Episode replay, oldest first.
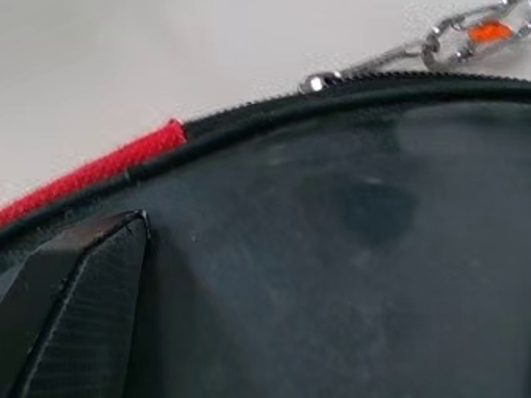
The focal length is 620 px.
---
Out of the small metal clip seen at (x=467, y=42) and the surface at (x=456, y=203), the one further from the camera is the small metal clip seen at (x=467, y=42).
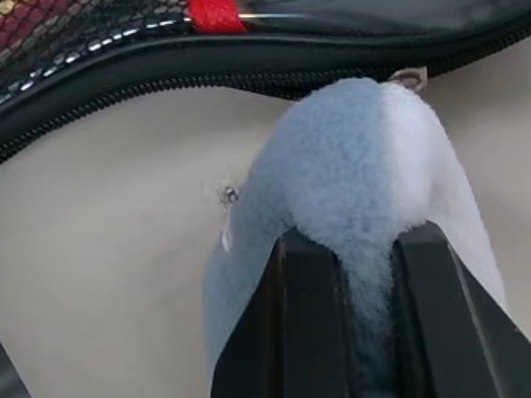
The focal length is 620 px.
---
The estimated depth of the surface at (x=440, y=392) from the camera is 6.3 cm.
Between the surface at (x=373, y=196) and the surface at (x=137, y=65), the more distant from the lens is the surface at (x=137, y=65).
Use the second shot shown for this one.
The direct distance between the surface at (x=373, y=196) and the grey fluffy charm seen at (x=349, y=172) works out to 0.5 cm.
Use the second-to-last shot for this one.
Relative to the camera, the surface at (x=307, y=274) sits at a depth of 10.0 cm.
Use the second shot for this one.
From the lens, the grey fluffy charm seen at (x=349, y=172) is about 8.5 cm away.
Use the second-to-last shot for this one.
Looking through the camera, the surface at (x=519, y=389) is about 8.9 cm away.
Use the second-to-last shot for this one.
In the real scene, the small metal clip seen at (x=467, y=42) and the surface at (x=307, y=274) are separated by 6.8 cm, point to point.
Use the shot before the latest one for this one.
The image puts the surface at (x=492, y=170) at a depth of 10.9 cm.
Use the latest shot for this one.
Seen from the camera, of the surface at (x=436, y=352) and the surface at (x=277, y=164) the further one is the surface at (x=277, y=164).
